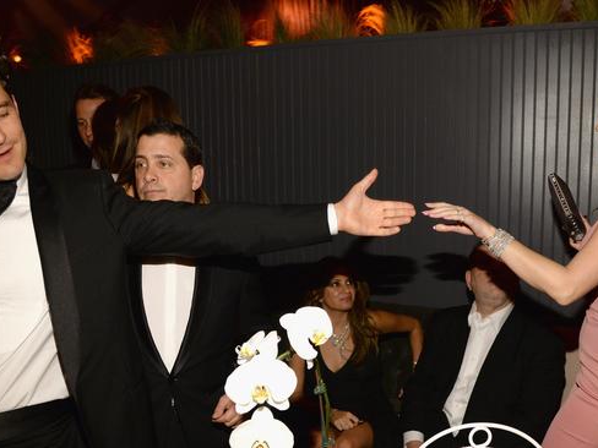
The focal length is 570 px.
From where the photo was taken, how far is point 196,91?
4269 mm

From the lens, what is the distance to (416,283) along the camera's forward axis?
3665mm

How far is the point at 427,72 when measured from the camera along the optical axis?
3480mm

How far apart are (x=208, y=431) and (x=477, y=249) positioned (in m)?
1.38

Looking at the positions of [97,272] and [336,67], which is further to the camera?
[336,67]

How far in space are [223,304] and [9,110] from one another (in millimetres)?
862

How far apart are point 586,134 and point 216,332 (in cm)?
241

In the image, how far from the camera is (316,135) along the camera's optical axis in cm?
386

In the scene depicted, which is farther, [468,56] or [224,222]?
[468,56]

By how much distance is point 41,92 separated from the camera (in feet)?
16.8

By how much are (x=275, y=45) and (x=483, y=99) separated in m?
1.46

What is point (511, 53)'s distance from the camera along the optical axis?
10.7 ft

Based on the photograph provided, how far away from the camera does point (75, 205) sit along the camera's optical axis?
1.55 m

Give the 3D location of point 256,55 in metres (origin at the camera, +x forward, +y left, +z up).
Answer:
(4.01, 0.29, 1.17)

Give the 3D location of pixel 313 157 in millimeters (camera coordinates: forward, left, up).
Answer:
(3890, -97, 454)

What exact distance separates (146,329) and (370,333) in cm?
154

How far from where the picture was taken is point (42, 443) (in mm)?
1544

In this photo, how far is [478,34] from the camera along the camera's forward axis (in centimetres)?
333

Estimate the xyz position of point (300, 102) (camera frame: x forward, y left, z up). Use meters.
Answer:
(3.89, -0.01, 0.83)

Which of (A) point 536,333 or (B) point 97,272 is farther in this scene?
(A) point 536,333

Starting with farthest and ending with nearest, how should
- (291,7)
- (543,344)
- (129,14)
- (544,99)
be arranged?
(129,14)
(291,7)
(544,99)
(543,344)

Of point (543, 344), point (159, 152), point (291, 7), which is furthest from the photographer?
point (291, 7)

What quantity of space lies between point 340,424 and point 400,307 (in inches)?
35.0
